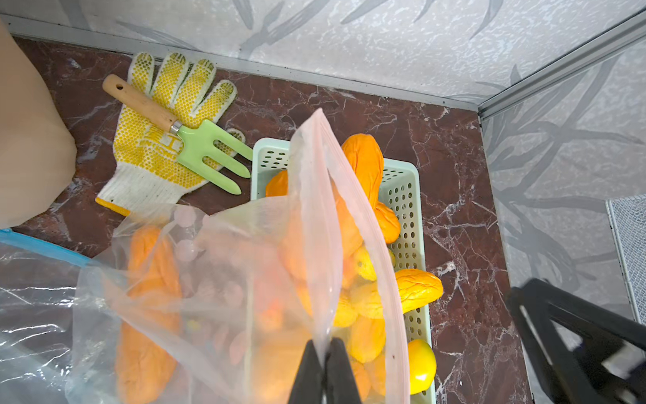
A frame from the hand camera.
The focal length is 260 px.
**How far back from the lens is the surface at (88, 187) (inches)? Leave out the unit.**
12.0

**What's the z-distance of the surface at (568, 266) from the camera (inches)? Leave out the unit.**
21.3

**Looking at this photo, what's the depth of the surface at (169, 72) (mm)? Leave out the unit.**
357

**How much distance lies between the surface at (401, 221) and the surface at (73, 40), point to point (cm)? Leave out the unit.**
50.9

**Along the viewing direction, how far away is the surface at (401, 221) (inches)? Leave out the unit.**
16.8

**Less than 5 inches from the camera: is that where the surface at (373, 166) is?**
no

